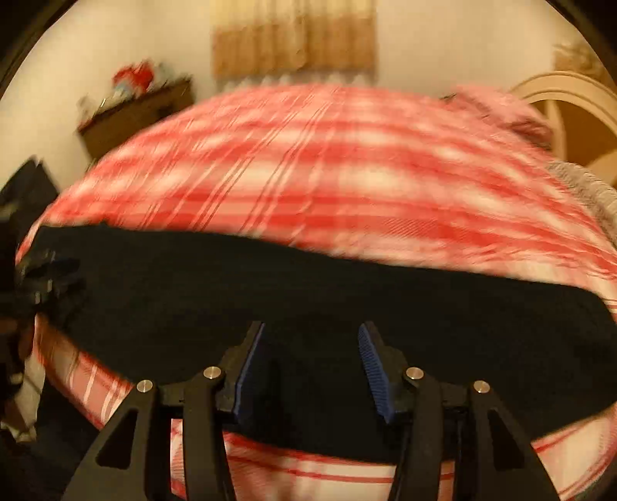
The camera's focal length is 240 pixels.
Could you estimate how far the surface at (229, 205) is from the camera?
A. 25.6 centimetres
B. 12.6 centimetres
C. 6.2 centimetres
A. 25.6 centimetres

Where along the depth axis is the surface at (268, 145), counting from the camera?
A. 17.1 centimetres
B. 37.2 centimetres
B. 37.2 centimetres

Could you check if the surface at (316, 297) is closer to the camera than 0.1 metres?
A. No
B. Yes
A. No

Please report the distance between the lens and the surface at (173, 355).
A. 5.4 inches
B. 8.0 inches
A. 5.4 inches

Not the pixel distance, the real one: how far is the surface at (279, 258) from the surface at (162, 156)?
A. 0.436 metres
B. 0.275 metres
A. 0.436 metres

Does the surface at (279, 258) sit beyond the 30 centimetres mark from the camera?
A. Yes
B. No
B. No

